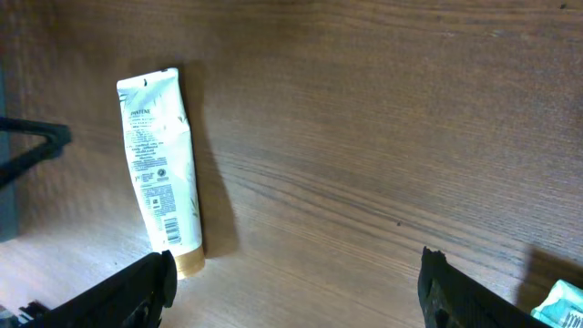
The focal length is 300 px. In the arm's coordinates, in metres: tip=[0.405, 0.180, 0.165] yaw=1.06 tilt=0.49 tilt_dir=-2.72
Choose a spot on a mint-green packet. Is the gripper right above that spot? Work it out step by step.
Mint-green packet: at (559, 311)
Where the gripper would land: (368, 177)
Error right in the picture: about 0.130 m
Error up in the picture: about -0.075 m
Picture right, in the arm's axes = (cos(yaw), sin(yaw)) = (cos(1.06), sin(1.06)) = (0.489, 0.872)
Picture up, in the arm's axes = (-sin(yaw), cos(yaw)) = (-0.872, 0.489)
Move = error right * picture right + error up * picture up = 0.130 * (0.489, 0.872) + (-0.075) * (-0.872, 0.489) = (0.129, 0.077) m
Goal = tip + move = (0.405, 0.180) + (0.129, 0.077) = (0.534, 0.257) m
Length of the move = sqrt(0.129^2 + 0.077^2) = 0.150 m
Lined up (within 0.02 m)? 0.150 >= 0.02, so no
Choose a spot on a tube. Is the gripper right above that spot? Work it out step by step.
Tube: at (157, 128)
Where the gripper would land: (368, 177)
Error right in the picture: about -0.212 m
Error up in the picture: about 0.039 m
Picture right, in the arm's axes = (cos(yaw), sin(yaw)) = (cos(1.06), sin(1.06)) = (0.489, 0.872)
Picture up, in the arm's axes = (-sin(yaw), cos(yaw)) = (-0.872, 0.489)
Move = error right * picture right + error up * picture up = -0.212 * (0.489, 0.872) + 0.039 * (-0.872, 0.489) = (-0.138, -0.166) m
Goal = tip + move = (0.405, 0.180) + (-0.138, -0.166) = (0.267, 0.014) m
Length of the move = sqrt((-0.138)^2 + (-0.166)^2) = 0.216 m
Lined up (within 0.02 m)? 0.216 >= 0.02, so no
